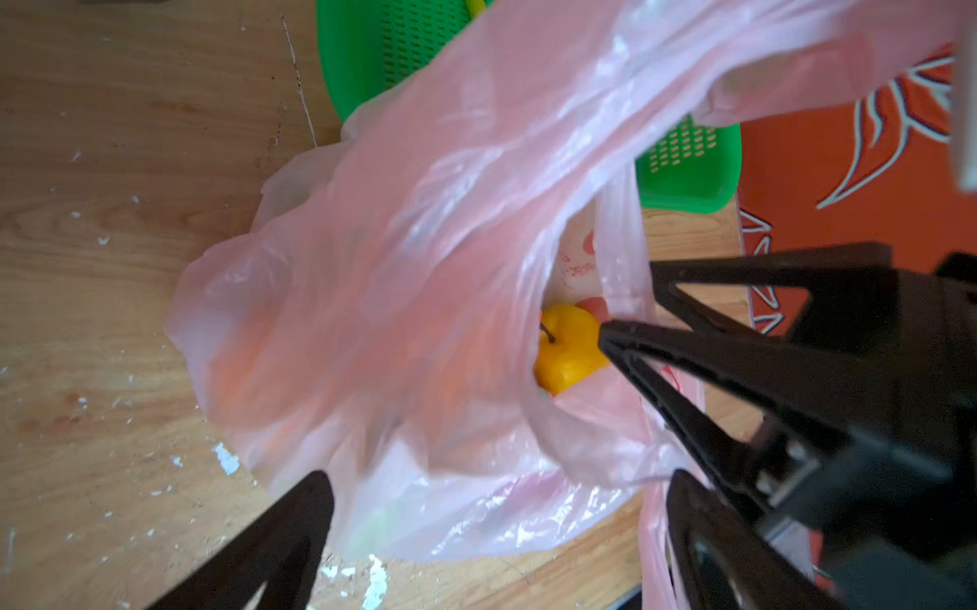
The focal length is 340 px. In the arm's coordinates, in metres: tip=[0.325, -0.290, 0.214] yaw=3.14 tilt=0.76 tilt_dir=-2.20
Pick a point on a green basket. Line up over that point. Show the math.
Green basket: at (381, 39)
Going straight down, the gripper lands at: (372, 393)
Error right in the picture ≈ -0.004 m
Error up in the picture ≈ 0.271 m
Picture right, in the arm's axes = (cos(yaw), sin(yaw)) = (cos(3.14), sin(3.14)) = (-1.000, 0.002)
Picture up, in the arm's axes = (-sin(yaw), cos(yaw)) = (-0.002, -1.000)
Move = error right * picture right + error up * picture up = -0.004 * (-1.000, 0.002) + 0.271 * (-0.002, -1.000) = (0.003, -0.271) m
New position = tip + move = (0.325, -0.290) + (0.003, -0.271) = (0.328, -0.561) m
Length of the move = sqrt(0.003^2 + (-0.271)^2) = 0.271 m
Lined up to begin with (within 0.02 m)? 0.271 >= 0.02, so no
